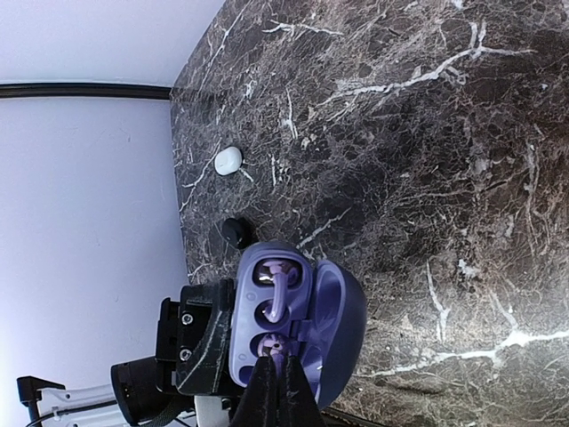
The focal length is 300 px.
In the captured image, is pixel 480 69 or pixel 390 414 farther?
pixel 390 414

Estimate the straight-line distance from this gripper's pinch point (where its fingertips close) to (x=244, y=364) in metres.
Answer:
0.022

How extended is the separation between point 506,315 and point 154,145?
847 millimetres

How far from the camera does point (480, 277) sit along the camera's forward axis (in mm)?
192

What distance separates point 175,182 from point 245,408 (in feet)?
2.438

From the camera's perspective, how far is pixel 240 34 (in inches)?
17.84

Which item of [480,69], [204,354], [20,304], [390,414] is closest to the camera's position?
[204,354]

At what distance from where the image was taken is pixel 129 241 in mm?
705

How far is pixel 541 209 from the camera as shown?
0.152m

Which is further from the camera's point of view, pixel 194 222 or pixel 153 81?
pixel 153 81

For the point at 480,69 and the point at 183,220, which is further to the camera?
the point at 183,220

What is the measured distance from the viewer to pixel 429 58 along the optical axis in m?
0.210

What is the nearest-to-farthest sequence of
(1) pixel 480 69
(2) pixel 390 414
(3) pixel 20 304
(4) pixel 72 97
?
1. (1) pixel 480 69
2. (2) pixel 390 414
3. (3) pixel 20 304
4. (4) pixel 72 97

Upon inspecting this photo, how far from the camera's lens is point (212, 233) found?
1.902 ft

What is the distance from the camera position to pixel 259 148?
0.426 metres

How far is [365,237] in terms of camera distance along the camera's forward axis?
0.933 feet

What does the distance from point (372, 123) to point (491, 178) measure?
12.4cm

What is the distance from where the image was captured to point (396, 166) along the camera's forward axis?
25.0 centimetres

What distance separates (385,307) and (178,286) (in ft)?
2.005

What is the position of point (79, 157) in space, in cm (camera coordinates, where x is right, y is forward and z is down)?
(-50.9, 66.8, -14.6)

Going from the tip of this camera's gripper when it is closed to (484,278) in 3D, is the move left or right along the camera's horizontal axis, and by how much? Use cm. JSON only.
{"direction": "right", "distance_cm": 15.6}

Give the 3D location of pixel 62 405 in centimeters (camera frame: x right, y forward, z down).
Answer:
(-22.4, 22.2, 20.0)

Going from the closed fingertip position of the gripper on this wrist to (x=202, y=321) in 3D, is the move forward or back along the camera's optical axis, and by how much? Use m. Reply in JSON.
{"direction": "forward", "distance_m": 0.066}

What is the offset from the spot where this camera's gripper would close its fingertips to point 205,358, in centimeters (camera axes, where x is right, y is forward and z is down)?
(-3.3, 3.4, 1.4)

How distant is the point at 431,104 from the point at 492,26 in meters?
0.085

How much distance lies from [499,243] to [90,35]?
794 millimetres

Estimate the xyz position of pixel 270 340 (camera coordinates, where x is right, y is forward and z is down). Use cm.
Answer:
(-0.2, 10.8, 4.7)
